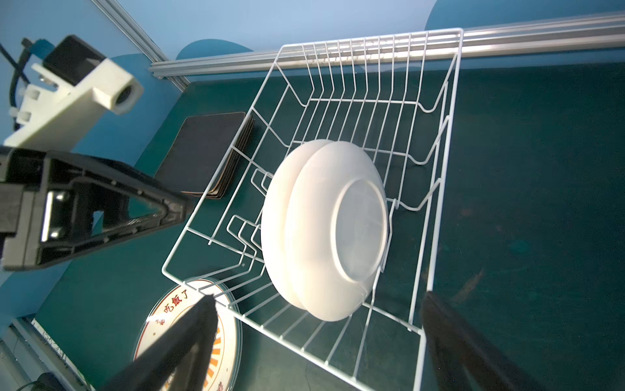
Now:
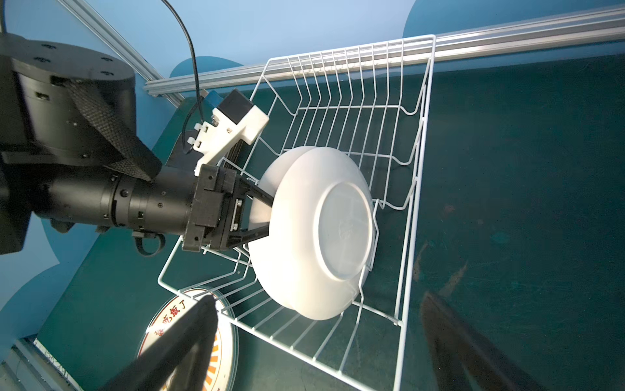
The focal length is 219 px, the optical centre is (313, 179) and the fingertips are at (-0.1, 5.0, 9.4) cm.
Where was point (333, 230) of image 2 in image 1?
[349, 229]
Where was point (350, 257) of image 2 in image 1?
[364, 257]
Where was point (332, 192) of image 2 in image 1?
[350, 189]
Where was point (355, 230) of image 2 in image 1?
[370, 230]
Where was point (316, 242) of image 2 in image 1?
[333, 240]
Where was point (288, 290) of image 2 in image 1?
[300, 288]
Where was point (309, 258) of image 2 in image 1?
[324, 257]
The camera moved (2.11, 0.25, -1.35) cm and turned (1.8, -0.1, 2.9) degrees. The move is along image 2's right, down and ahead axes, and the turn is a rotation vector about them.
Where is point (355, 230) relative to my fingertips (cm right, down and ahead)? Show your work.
Same point in image 1: (370, 230)
Lens distortion: small
Corrected for the turn = (370, 230) rotated by (-1.8, 0.1, -2.9) degrees = (374, 234)
Shift in x = 374 - 355 = 19 px
Pixels from centre = 374 - 313 = 61 px
Depth = (focal length * move right - pixels from centre * move ahead) / shift = (219 * 2.11 - 61 * (-1.35)) / 19 = (462.09 - (-82.35)) / 19 = 544.44 / 19 = 28.7 cm
Right of the camera ≈ 5.5 cm
Down from the camera ≈ 6.3 cm
From the fingertips = (right, down, depth) - fingertips = (5.5, 6.3, 28.7) - (-0.1, 5.0, 9.4) = (5.6, 1.3, 19.3) cm
Between the fingers? no
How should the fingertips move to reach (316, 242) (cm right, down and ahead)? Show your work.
Same point in image 1: (333, 240)
Lens distortion: small
Corrected for the turn = (333, 240) rotated by (-1.8, 0.1, -2.9) degrees = (337, 246)
Shift in x = 337 - 316 = 21 px
Pixels from centre = 337 - 313 = 24 px
Depth = (focal length * move right - pixels from centre * move ahead) / shift = (219 * 2.11 - 24 * (-1.35)) / 21 = (462.09 - (-32.4)) / 21 = 494.49 / 21 = 23.5 cm
Right of the camera ≈ 0.3 cm
Down from the camera ≈ 6.3 cm
From the fingertips = (right, down, depth) - fingertips = (0.3, 6.3, 23.5) - (-0.1, 5.0, 9.4) = (0.4, 1.3, 14.1) cm
Between the fingers? no
